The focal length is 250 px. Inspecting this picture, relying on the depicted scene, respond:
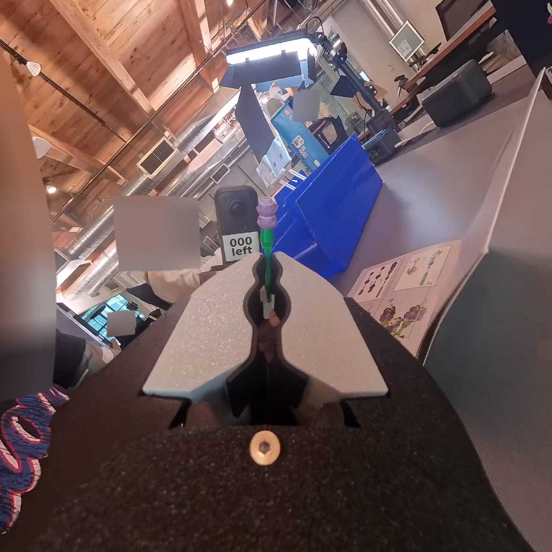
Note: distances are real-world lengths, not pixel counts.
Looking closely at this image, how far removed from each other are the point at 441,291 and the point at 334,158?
0.265 metres

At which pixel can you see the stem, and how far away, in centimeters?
(266, 241), 12.6 centimeters

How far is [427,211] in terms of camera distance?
0.268 meters

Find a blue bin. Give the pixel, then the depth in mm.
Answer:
[334,205], 324 mm

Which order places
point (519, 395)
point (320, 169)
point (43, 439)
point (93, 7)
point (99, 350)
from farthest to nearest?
point (93, 7) > point (320, 169) > point (99, 350) > point (43, 439) > point (519, 395)

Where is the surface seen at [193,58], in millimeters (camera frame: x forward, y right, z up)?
(4045, -1345, 3534)

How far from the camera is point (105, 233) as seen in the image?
4.518 m

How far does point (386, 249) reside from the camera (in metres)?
0.273

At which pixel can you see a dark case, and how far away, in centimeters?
(455, 94), 39.8 centimeters

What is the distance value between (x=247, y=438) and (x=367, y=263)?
0.258m

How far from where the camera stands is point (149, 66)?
11.496ft

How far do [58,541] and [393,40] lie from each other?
4.408m

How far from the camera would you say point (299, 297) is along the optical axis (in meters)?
0.096

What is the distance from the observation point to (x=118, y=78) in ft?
9.331

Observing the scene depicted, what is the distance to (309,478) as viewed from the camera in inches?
1.84

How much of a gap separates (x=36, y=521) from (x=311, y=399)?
5.8 centimetres

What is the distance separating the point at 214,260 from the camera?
0.617m

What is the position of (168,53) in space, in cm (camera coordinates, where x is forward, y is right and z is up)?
(358.7, -156.0, 321.2)

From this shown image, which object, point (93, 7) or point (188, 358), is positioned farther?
point (93, 7)

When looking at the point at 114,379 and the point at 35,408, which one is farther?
the point at 35,408
